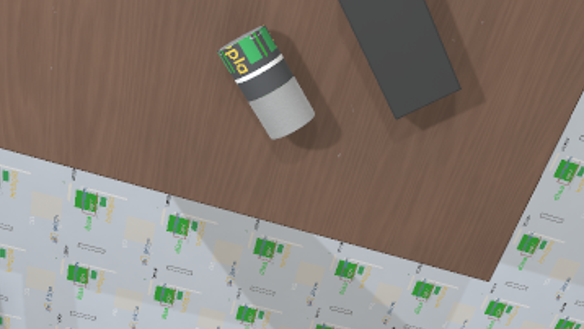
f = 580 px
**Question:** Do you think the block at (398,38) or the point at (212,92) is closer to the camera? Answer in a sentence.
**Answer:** The block at (398,38) is nearer the lens.

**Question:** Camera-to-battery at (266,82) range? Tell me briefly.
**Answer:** Roughly 362 mm from the viewpoint.

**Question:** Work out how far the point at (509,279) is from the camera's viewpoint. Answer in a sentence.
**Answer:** It's 1099 mm away.

